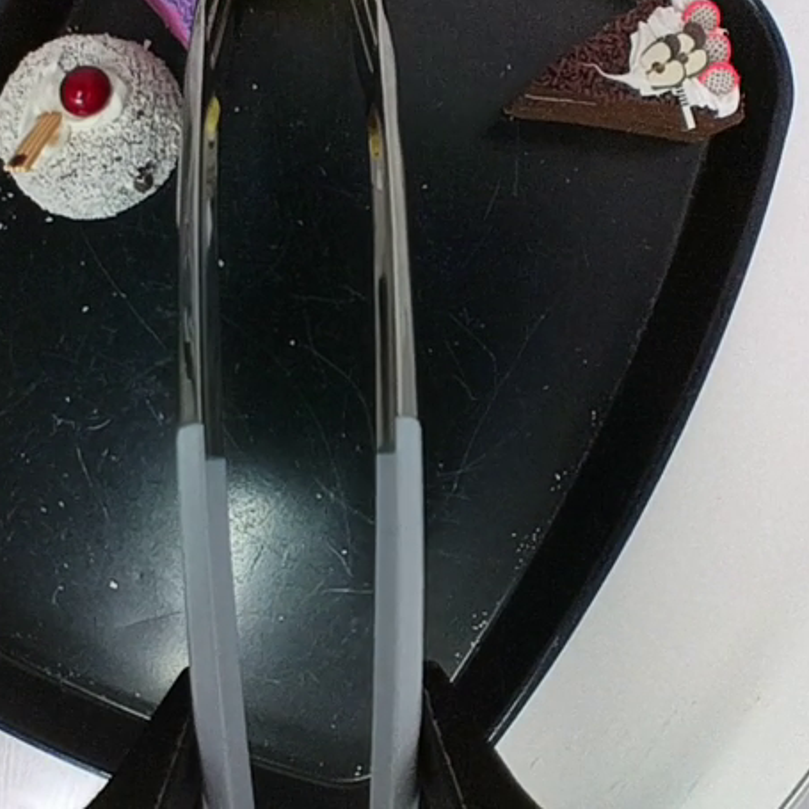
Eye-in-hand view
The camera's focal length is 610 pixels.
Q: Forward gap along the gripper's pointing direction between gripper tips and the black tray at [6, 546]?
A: About 85 mm
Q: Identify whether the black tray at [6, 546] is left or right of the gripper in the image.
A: Left
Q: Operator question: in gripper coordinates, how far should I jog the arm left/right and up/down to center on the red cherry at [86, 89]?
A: 54 mm to the left, then 94 mm up
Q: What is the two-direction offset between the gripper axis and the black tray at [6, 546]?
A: 106 mm to the left, then 46 mm down
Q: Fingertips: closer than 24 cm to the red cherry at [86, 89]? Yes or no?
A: Yes
